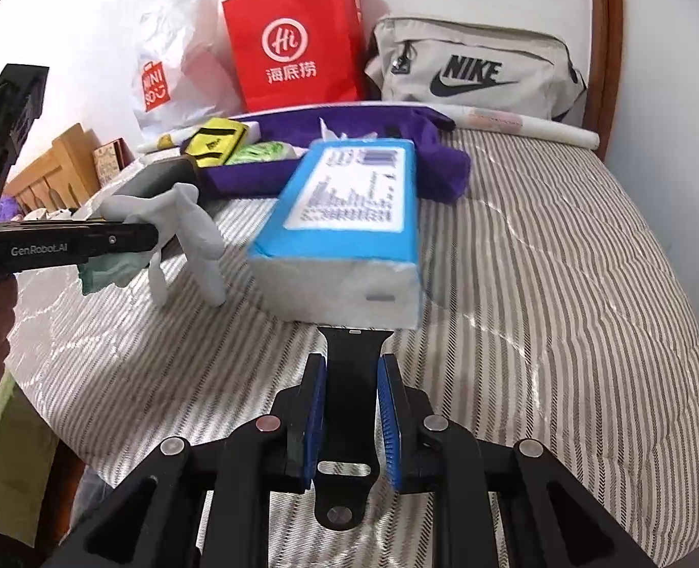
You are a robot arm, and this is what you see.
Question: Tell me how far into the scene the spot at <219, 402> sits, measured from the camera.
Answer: It's 16 cm away.

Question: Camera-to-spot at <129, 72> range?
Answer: 55 cm from the camera.

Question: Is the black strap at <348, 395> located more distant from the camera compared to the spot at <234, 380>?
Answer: nope

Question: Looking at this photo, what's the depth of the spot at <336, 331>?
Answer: About 13 cm.

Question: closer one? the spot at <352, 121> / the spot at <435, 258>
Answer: Pretty sure it's the spot at <435, 258>.

